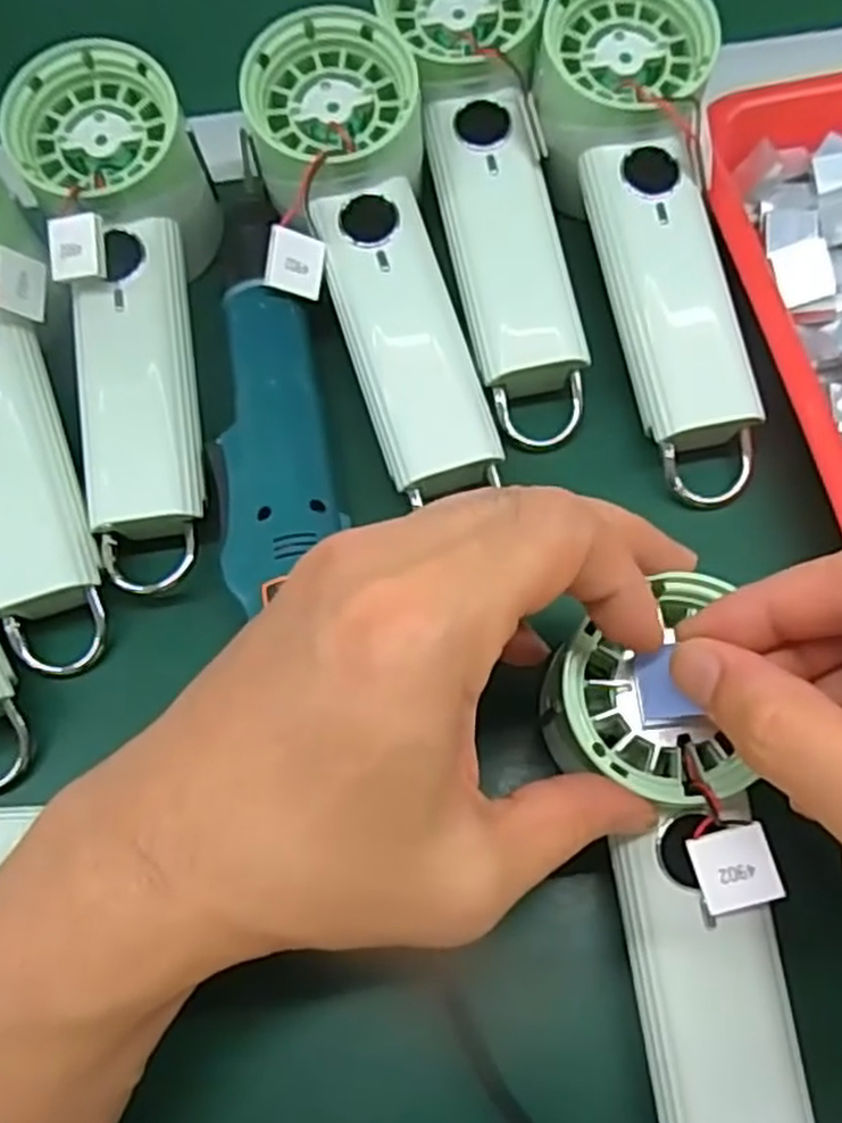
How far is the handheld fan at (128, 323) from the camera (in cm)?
31.1
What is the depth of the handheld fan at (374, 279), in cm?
30.7
